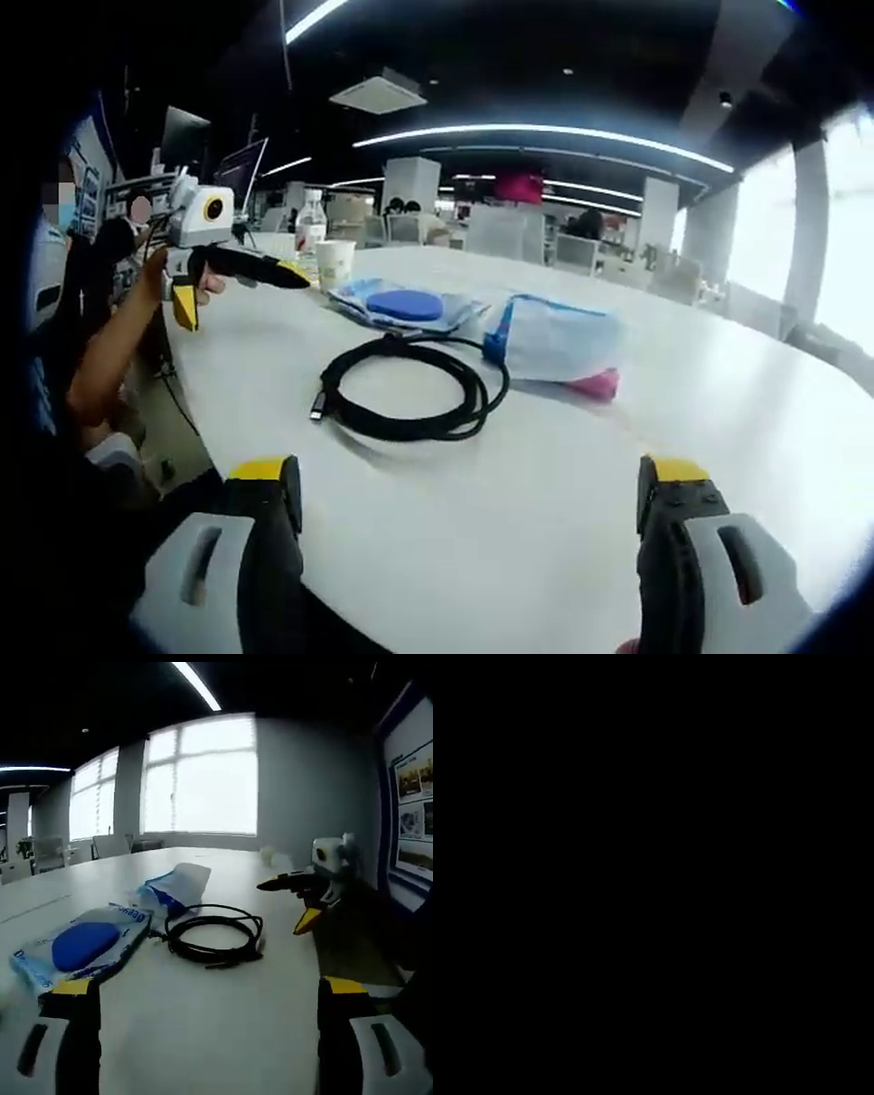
Camera distance of the point at (647, 499)?
Roughly 7.5 cm.
depth from camera for the white table at (547, 504)
Roughly 13.2 cm.
Depth estimate for the paper cup at (335, 261), please.
Roughly 42.1 cm.
In this picture, how far from the camera is the point at (473, 251)?
Roughly 164.6 cm.
Need the closer of the point at (219, 356) and the point at (688, 379) to the camera.
The point at (219, 356).
I'd like the distance from the camera to the flat blue packet at (403, 303).
Roughly 38.1 cm.
How far off is the point at (494, 524) from whoever took this picture?
Roughly 11.9 cm.
